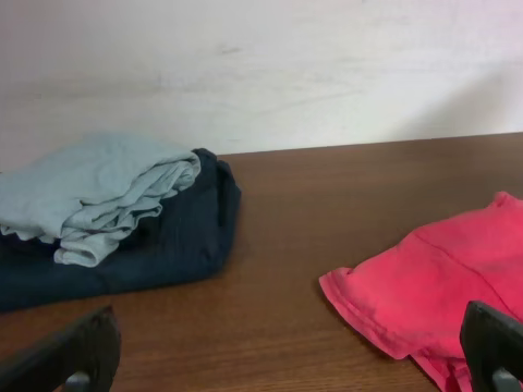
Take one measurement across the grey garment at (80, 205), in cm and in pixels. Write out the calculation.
Real span ≈ 20.5 cm
Edges: (11, 233), (198, 159)
Span in pixels = √((198 − 11)² + (233 − 159)²) = 201 px
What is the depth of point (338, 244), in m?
0.391
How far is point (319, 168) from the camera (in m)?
0.555
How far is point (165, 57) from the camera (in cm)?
53.1
